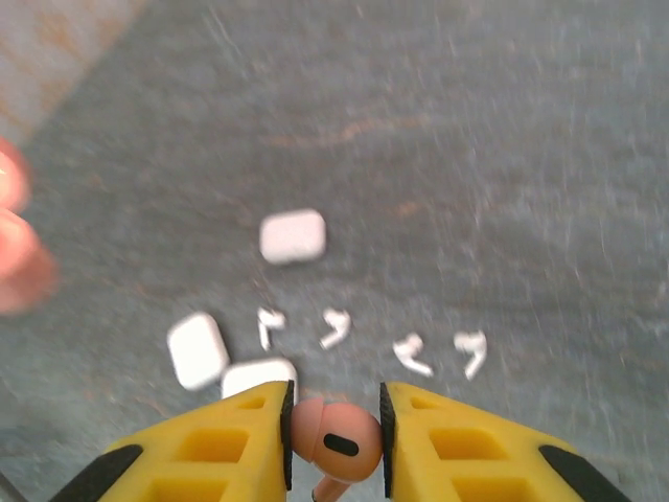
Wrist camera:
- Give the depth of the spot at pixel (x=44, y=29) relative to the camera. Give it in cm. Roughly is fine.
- Around 61 cm
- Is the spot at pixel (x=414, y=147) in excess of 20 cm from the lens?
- Yes
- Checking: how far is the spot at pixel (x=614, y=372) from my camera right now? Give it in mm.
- Around 270 mm
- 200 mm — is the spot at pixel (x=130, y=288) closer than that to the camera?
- No
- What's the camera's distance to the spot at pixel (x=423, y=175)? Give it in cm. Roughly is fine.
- Around 38 cm
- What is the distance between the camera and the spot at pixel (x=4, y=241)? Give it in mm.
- Around 105 mm
